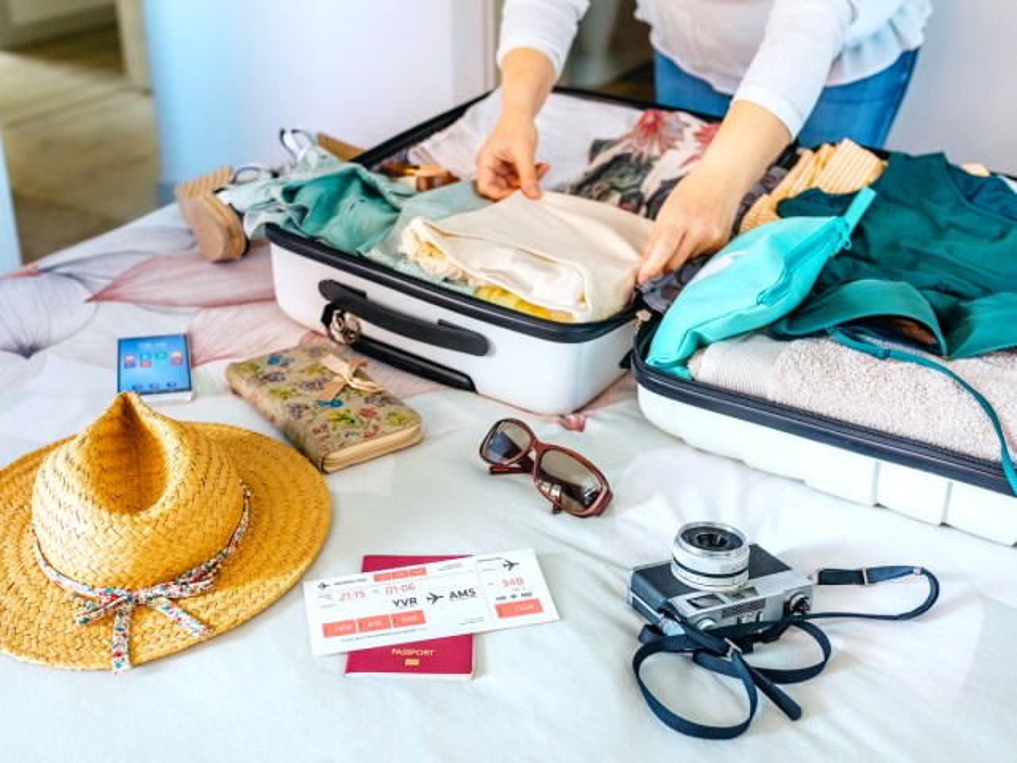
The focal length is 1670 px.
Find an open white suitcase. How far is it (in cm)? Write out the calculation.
Location: (606, 358)
Opposite edges: (275, 256), (1013, 517)
Size in the image = sqrt((1013 - 275)^2 + (517 - 256)^2) = 783 px
Actual size ≈ 67.6 cm
Depth = focal length * actual size / size in the image = 1670 * 67.6 / 783 = 144.2 cm
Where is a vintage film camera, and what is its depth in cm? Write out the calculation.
Location: (717, 582)
Opposite edges: (630, 579), (811, 584)
Size in the image = sqrt((811 - 630)^2 + (584 - 579)^2) = 181 px
Actual size ≈ 13.3 cm
Depth = focal length * actual size / size in the image = 1670 * 13.3 / 181 = 122.7 cm
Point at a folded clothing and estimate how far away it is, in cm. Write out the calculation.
Location: (541, 250)
Opposite edges: (404, 237), (639, 263)
Size in the image = sqrt((639 - 404)^2 + (263 - 237)^2) = 236 px
Actual size ≈ 21.1 cm
Depth = focal length * actual size / size in the image = 1670 * 21.1 / 236 = 149.3 cm
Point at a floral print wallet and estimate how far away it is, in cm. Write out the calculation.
Location: (326, 404)
Opposite edges: (229, 364), (415, 442)
Size in the image = sqrt((415 - 229)^2 + (442 - 364)^2) = 202 px
Actual size ≈ 17.4 cm
Depth = focal length * actual size / size in the image = 1670 * 17.4 / 202 = 143.9 cm
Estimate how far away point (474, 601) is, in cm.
125.5
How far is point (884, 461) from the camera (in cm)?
132.7
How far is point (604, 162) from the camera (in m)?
1.76
